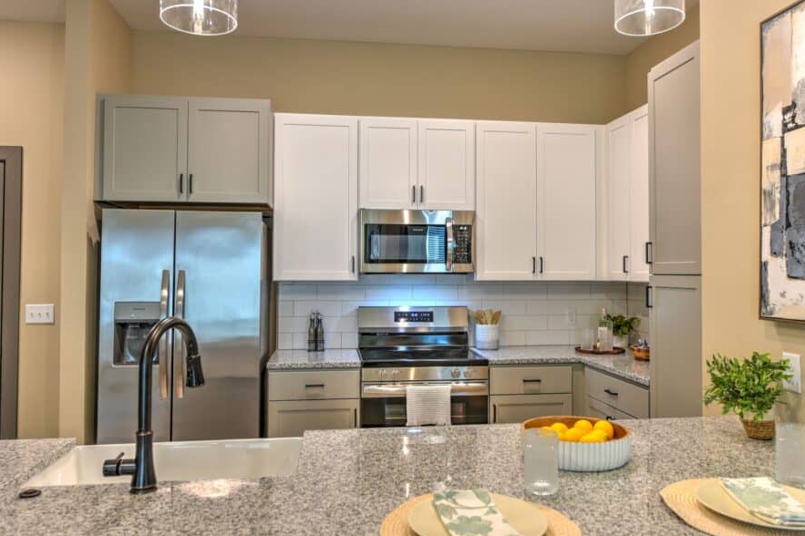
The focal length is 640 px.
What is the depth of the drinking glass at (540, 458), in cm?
133.5
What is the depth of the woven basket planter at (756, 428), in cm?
174.9
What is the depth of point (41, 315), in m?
3.727
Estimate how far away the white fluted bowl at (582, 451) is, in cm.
148.8
